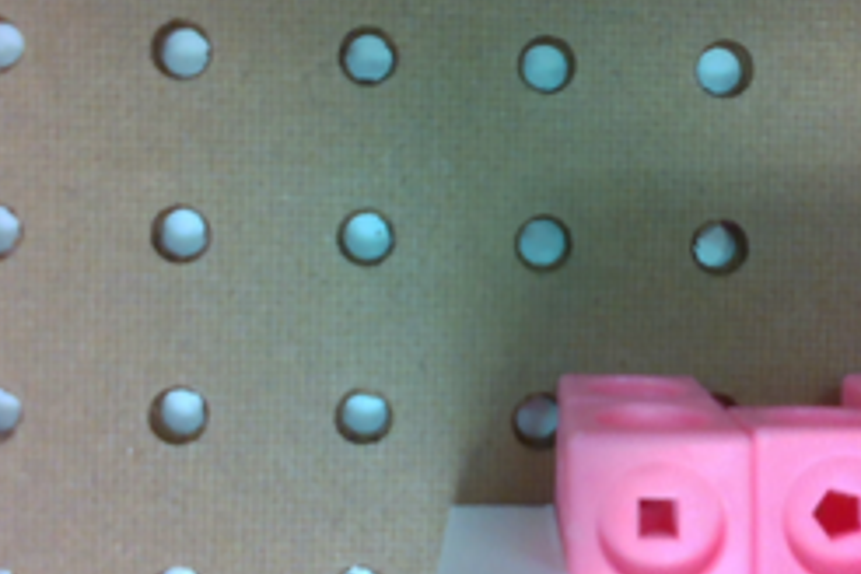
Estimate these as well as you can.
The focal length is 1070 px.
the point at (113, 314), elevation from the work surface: 0.0 inches
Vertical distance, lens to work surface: 6.0 inches
